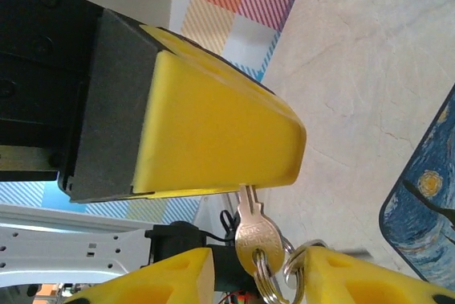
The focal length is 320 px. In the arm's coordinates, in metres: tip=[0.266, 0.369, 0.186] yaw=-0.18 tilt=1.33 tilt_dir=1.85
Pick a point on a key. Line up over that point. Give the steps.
Key: at (257, 236)
Spot straight below the gripper: (258, 263)
Error right in the picture ≈ 0.007 m
Error up in the picture ≈ 0.005 m
Picture right, in the arm's axes = (cos(yaw), sin(yaw)) = (cos(-0.18), sin(-0.18)) = (0.984, -0.179)
Picture up, in the arm's axes = (-sin(yaw), cos(yaw)) = (0.179, 0.984)
Move = error right * picture right + error up * picture up = 0.007 * (0.984, -0.179) + 0.005 * (0.179, 0.984) = (0.008, 0.004) m
Target = tip + move = (0.266, 0.369) + (0.008, 0.004) = (0.274, 0.373) m
Length of the move = sqrt(0.008^2 + 0.004^2) = 0.009 m
Lined up already (within 0.02 m)? 0.009 < 0.02, so yes
